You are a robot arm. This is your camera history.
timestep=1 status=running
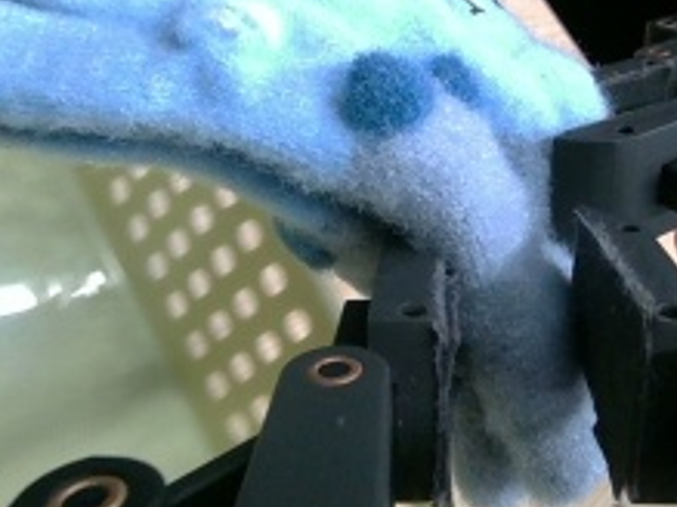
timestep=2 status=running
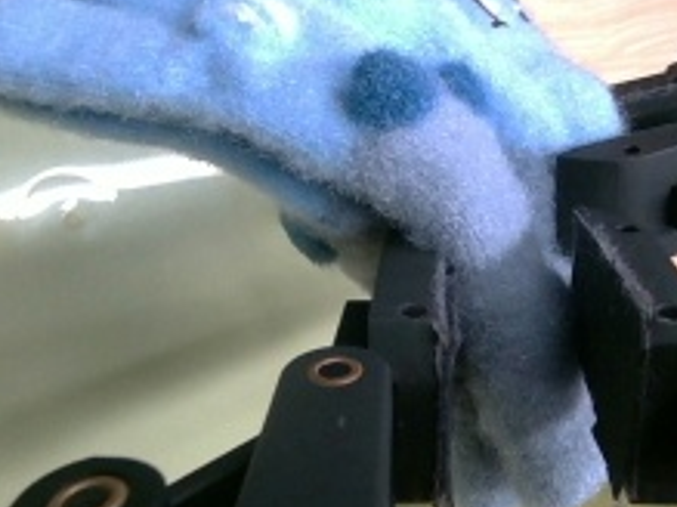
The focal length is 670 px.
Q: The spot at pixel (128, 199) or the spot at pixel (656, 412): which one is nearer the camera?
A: the spot at pixel (656, 412)
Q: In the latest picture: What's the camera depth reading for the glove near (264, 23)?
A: 9 centimetres
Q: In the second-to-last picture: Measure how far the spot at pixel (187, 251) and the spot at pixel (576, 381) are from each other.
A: 16 centimetres
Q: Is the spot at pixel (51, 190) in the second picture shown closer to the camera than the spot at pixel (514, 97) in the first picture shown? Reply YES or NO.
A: NO
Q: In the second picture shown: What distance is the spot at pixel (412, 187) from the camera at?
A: 9 centimetres
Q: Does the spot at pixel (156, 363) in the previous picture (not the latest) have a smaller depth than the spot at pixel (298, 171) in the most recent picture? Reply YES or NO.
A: NO
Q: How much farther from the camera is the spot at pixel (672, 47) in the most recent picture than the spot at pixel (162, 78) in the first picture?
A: 40 centimetres
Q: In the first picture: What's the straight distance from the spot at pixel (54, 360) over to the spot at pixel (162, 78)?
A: 17 centimetres
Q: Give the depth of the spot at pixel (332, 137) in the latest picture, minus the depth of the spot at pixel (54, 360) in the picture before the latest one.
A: -14 centimetres
